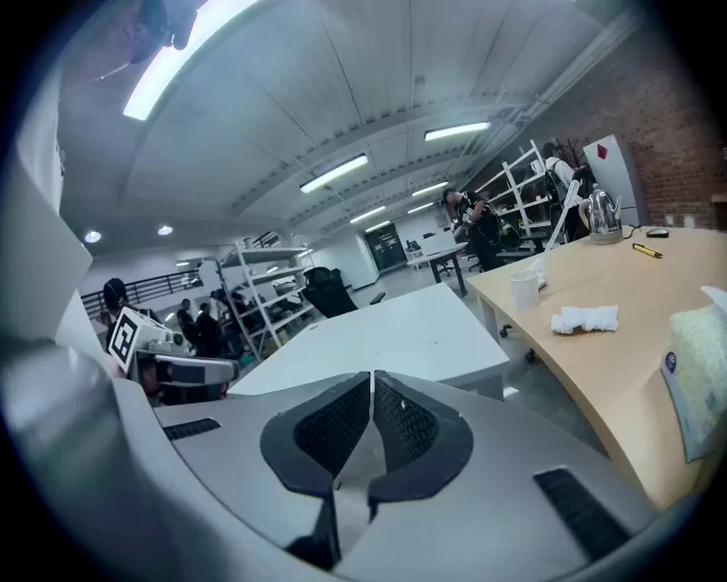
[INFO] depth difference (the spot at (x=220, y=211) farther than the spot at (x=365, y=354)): 1.94 meters
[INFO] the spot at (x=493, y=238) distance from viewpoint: 1.71 meters
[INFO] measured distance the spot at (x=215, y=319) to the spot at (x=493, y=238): 4.55 meters
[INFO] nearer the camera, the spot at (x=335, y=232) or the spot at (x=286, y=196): the spot at (x=286, y=196)
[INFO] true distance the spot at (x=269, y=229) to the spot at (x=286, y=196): 1.04 meters
